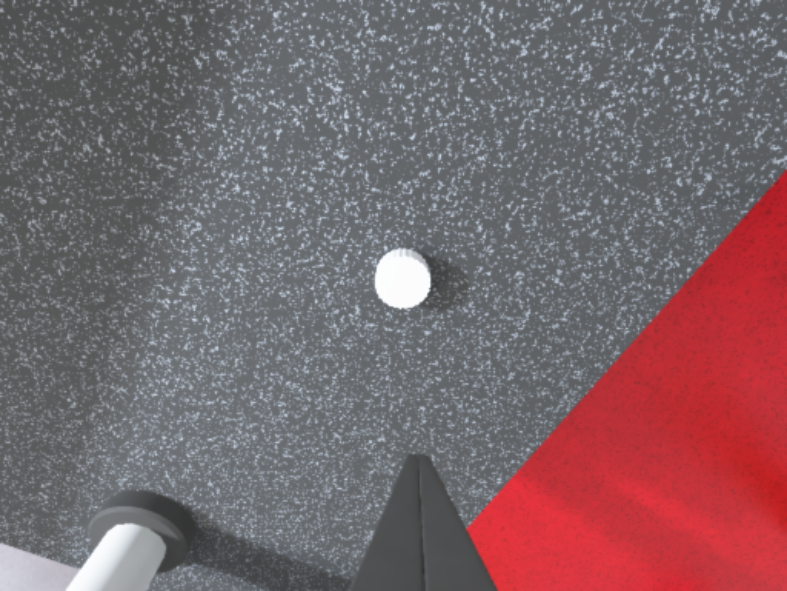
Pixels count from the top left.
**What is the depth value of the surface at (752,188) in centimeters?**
25.6 cm or so.

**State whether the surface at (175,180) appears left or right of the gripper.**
Confirmed: left.

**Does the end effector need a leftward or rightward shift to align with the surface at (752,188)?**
My answer: right.

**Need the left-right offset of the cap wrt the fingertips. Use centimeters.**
Should be 0.4 cm left.

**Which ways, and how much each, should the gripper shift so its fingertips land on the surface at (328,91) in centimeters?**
The move is 4.9 cm left, 11.0 cm up and 16.9 cm forward.

